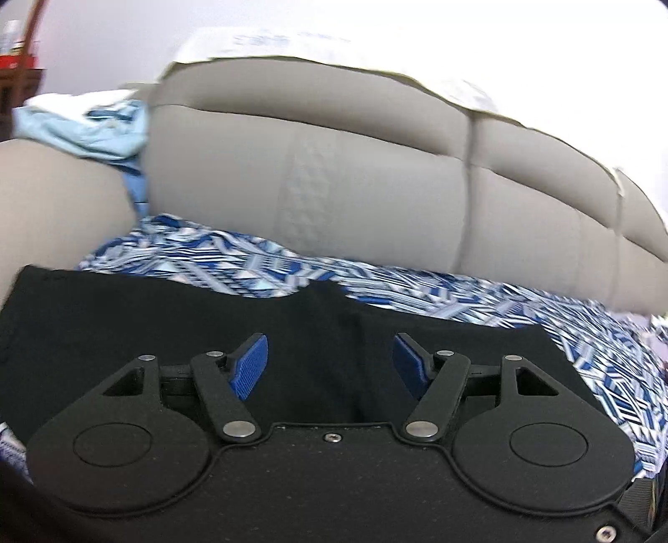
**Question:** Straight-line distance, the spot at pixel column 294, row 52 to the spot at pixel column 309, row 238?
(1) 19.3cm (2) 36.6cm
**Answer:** 2

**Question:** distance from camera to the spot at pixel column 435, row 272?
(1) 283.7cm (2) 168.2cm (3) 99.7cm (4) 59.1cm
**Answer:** 4

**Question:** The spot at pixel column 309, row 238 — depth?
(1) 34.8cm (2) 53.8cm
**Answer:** 2

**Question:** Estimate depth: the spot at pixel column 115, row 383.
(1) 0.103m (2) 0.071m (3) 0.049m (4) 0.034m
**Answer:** 2

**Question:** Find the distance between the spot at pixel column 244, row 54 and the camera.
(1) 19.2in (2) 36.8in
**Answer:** 1

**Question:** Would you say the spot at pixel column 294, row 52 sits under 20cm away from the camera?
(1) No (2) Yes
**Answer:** 1

